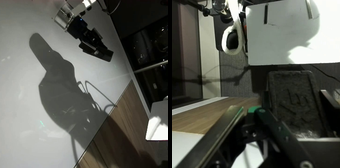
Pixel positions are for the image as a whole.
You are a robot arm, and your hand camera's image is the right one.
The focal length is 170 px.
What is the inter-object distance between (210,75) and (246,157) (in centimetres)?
125.8

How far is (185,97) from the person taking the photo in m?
1.658

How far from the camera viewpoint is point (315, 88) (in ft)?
0.518

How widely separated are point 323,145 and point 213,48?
5.342 feet

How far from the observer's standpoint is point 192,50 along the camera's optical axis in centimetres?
164.0

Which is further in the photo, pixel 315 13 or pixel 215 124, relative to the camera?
pixel 315 13

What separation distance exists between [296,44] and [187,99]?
1398 mm

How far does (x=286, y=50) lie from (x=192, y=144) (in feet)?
1.476

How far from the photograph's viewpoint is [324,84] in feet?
4.323

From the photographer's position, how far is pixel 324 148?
0.290 feet

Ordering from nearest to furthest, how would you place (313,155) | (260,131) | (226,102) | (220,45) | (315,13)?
(313,155) → (260,131) → (315,13) → (220,45) → (226,102)

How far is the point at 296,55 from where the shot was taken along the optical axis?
1.775 ft

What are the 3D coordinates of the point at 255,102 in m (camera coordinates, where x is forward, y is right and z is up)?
(1.321, -0.002, -0.139)

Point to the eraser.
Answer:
(290, 81)

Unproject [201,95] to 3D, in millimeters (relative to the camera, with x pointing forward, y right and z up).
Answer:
(1713, -531, -113)

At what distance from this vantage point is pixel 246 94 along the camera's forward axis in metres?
1.565

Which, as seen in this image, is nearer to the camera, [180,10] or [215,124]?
[215,124]

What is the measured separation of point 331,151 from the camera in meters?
0.086
